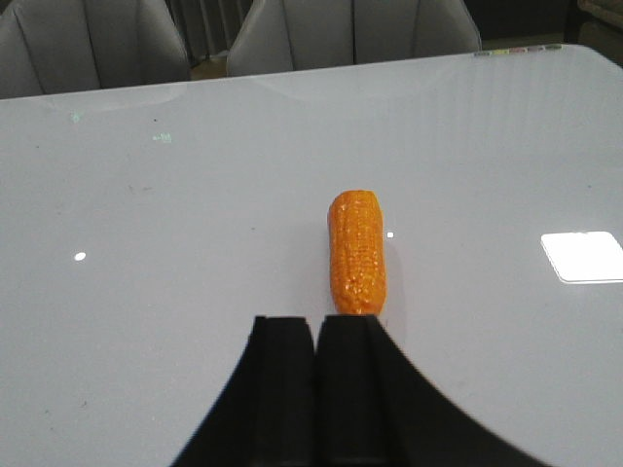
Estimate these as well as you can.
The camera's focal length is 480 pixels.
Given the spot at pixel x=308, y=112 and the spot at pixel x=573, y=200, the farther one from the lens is the spot at pixel x=308, y=112.
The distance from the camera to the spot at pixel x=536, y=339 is 303 mm.
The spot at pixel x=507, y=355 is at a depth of 295 mm.
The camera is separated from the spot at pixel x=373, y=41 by 956 mm.
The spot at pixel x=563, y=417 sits 259 mm from the camera.
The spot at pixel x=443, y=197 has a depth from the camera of 449 mm.
